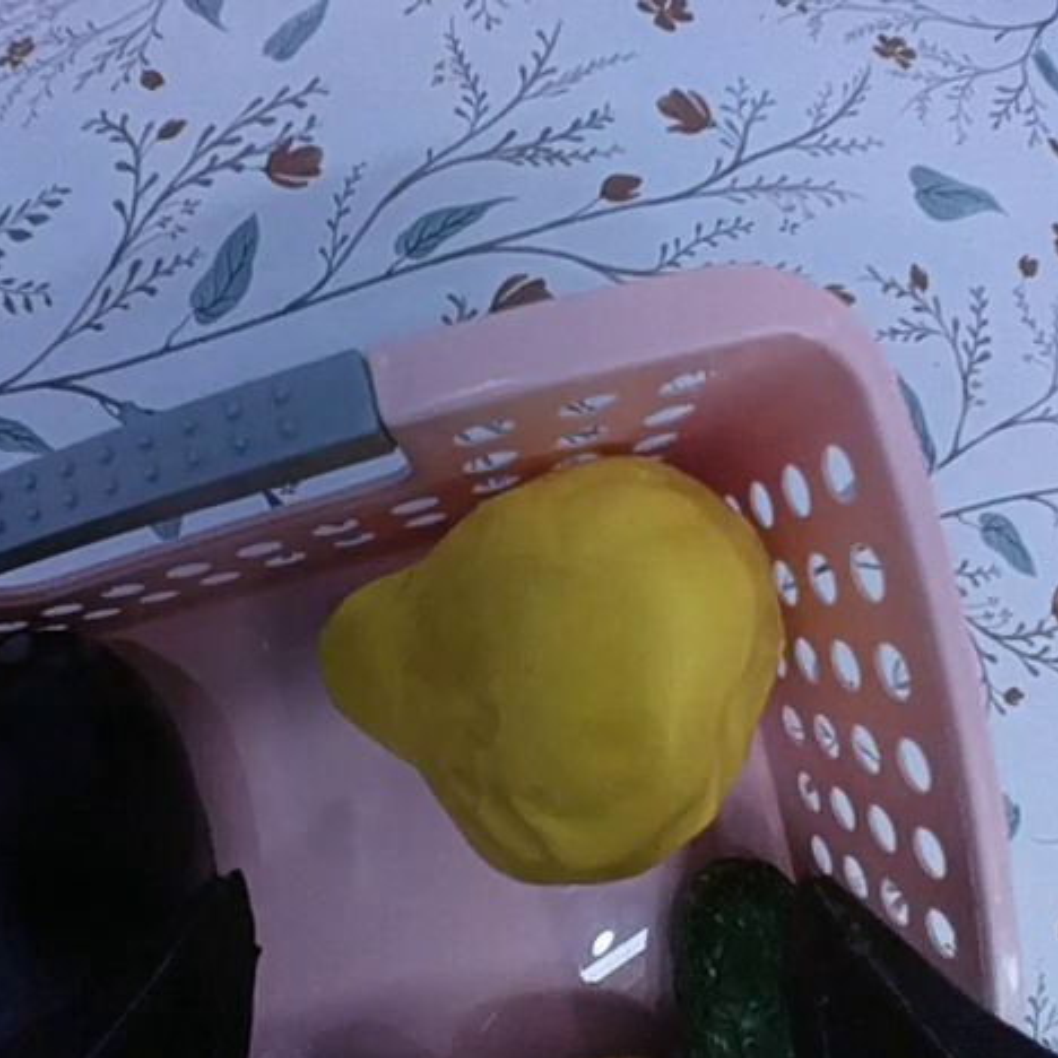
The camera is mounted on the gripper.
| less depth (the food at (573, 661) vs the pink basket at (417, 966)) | the food |
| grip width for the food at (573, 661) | 6.5 cm |
